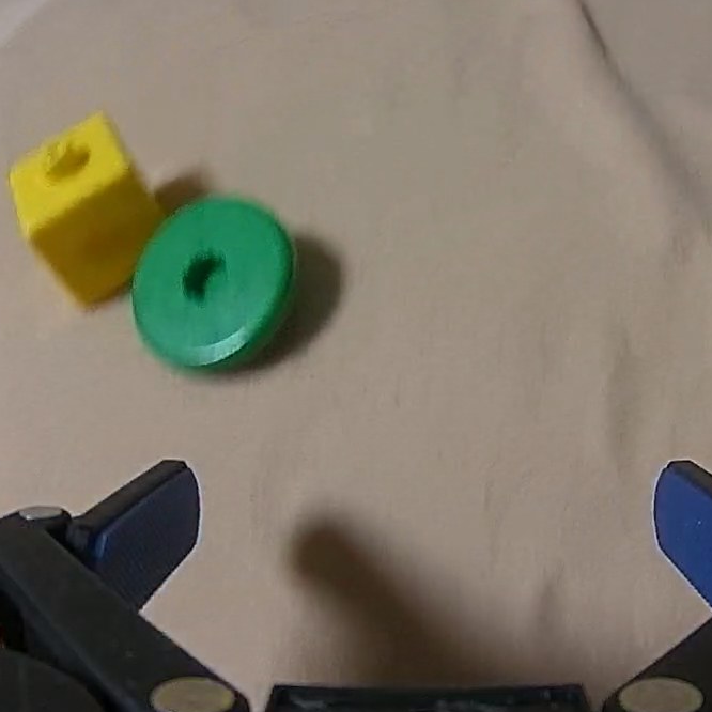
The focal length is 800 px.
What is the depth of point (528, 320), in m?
0.203
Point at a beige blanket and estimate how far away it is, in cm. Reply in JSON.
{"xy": [625, 106], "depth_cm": 24.5}
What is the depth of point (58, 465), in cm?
19.3
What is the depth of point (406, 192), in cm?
23.6
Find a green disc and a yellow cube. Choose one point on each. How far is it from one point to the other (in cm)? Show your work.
Green disc: pixel (214, 282), depth: about 20.7 cm
Yellow cube: pixel (82, 218), depth: about 20.5 cm
Offset in the image plane: about 4.2 cm
Depth offset = 20.7 - 20.5 = 0.2 cm
Distance = sqrt(offset in the image plane^2 + depth offset^2) = sqrt(4.2^2 + 0.2^2) = 4.2 cm
